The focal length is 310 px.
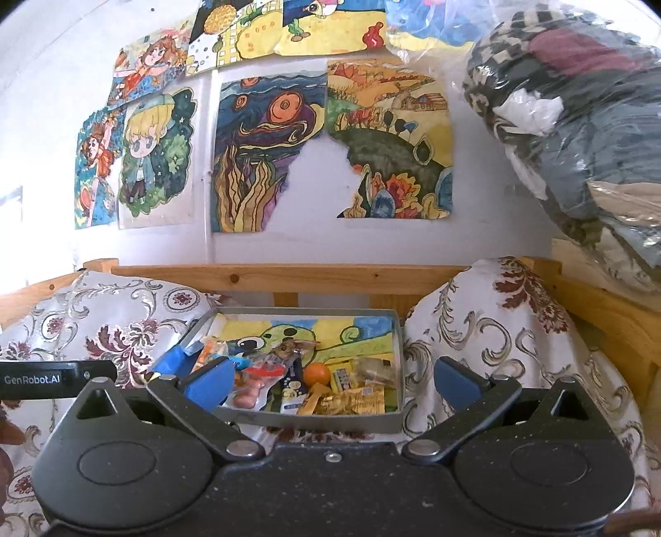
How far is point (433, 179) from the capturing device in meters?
0.59

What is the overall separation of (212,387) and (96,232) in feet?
3.03

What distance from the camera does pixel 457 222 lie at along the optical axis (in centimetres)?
60.4

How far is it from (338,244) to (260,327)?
23.4cm

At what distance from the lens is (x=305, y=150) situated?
609mm

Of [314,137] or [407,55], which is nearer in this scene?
[407,55]

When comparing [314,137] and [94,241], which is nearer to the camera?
[314,137]

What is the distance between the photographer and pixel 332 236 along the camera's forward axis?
643 millimetres

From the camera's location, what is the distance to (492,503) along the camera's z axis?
3.7 cm

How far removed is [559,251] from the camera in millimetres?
510

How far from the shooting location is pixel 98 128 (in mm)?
649

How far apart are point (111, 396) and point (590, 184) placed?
17.51 inches

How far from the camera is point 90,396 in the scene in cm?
6.2

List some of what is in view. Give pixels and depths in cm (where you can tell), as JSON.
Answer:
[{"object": "sausage pack", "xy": [252, 393], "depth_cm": 37.2}, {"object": "orange packet", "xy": [213, 351]}, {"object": "wooden rail", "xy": [289, 279], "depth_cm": 60.0}]

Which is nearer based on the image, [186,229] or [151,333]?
[151,333]

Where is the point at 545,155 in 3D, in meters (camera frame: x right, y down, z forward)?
(0.289, -0.177, 0.323)

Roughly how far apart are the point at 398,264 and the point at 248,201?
1.153 feet

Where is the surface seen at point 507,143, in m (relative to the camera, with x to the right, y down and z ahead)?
(0.284, -0.233, 0.411)
